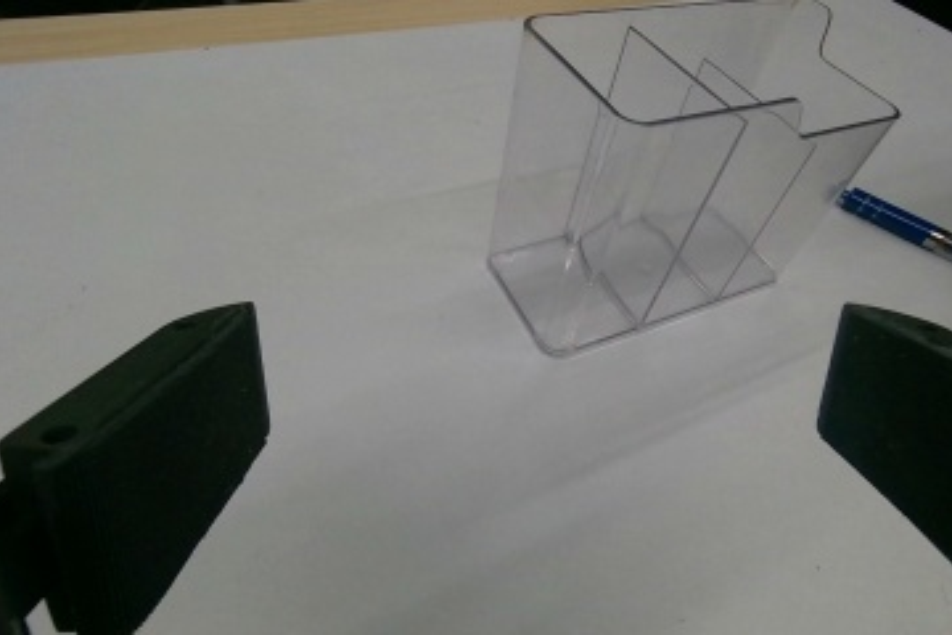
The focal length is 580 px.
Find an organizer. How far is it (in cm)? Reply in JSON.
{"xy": [696, 133], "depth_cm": 15.4}
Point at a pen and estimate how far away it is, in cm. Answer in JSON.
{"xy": [860, 205], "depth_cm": 30.4}
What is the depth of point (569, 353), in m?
0.220
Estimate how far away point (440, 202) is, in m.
0.267
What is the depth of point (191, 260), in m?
0.225
